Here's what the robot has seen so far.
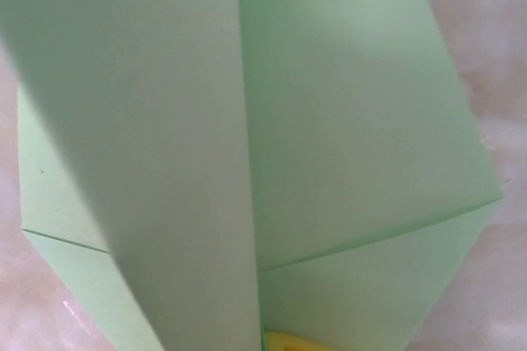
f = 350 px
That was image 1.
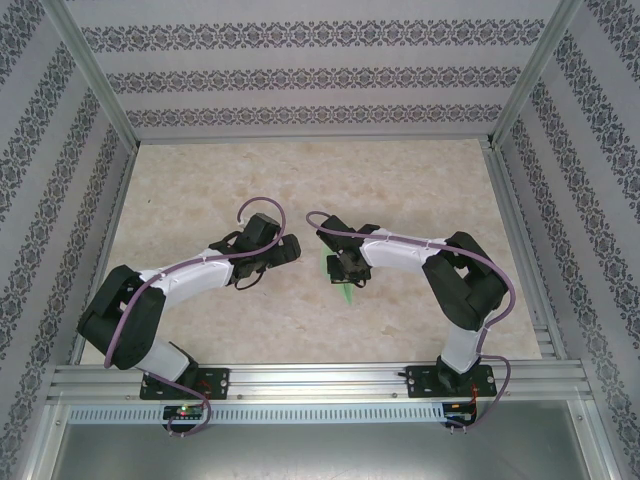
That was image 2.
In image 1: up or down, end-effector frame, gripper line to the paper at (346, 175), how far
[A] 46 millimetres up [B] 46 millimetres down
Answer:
A
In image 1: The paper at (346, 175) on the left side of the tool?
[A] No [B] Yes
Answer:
A
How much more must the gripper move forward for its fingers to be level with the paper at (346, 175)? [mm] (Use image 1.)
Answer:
6 millimetres.
